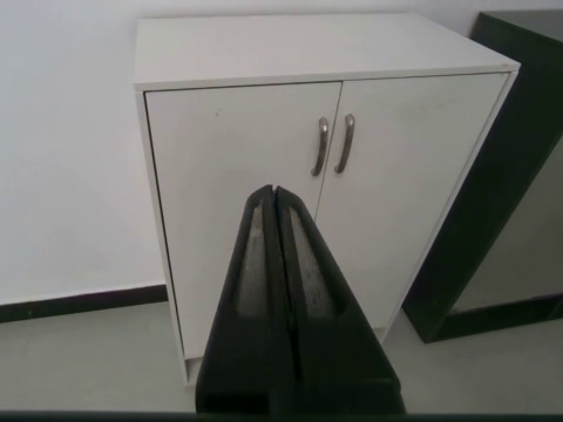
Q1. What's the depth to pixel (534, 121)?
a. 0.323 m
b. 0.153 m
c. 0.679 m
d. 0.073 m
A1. c

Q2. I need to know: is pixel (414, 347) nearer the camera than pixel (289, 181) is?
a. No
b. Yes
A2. a

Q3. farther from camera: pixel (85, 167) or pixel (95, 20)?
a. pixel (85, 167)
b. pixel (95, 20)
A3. a

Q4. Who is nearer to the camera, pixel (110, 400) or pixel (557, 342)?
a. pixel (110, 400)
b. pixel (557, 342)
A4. a

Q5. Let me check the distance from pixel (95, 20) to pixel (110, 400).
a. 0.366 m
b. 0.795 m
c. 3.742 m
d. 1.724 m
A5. b

